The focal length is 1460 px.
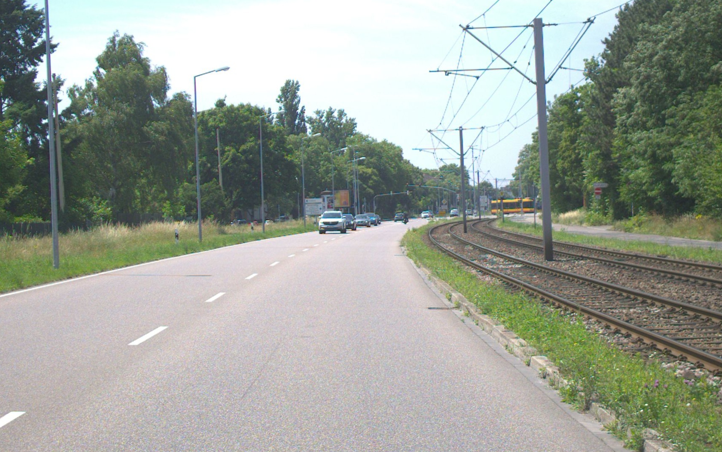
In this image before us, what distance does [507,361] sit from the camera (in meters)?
16.2

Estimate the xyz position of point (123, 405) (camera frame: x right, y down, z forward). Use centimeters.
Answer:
(-195, 146, 1202)

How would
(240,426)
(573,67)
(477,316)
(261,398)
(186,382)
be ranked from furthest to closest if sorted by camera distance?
(573,67), (477,316), (186,382), (261,398), (240,426)

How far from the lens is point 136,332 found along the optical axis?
19.9 m

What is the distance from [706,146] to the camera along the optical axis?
7308 centimetres

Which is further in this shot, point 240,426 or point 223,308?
point 223,308

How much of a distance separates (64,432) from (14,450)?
0.81 m

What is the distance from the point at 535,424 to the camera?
11.2 metres

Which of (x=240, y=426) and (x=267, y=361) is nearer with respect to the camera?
(x=240, y=426)

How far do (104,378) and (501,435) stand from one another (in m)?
4.89

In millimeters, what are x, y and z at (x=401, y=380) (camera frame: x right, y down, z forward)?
(389, 1485, 14181)

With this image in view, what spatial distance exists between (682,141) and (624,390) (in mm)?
67845

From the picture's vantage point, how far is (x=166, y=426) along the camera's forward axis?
1083cm

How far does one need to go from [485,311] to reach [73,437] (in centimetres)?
1381

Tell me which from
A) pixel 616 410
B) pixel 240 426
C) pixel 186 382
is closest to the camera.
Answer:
pixel 616 410

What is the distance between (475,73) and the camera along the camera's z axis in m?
45.0

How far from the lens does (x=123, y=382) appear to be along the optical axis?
13676mm

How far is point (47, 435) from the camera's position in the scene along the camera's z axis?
10.3 metres

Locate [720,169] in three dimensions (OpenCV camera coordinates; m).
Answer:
(16.69, -2.60, 68.20)

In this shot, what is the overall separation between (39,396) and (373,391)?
9.65 ft

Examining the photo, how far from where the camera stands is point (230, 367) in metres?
15.2

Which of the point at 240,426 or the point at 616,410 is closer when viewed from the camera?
the point at 616,410

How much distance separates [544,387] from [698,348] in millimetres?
4124
